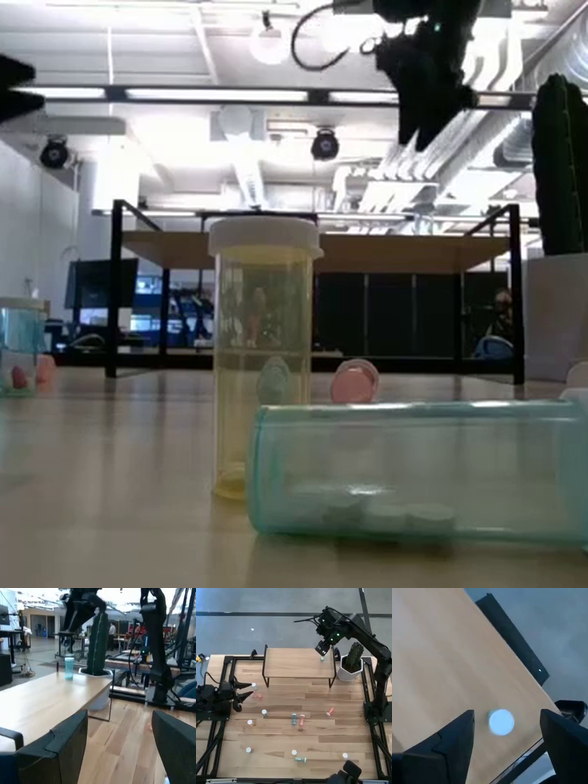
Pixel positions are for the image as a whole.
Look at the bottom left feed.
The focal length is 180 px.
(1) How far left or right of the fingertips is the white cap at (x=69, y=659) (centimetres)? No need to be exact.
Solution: 12 centimetres to the left.
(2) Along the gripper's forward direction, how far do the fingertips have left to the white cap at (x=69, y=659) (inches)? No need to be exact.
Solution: 16 inches.
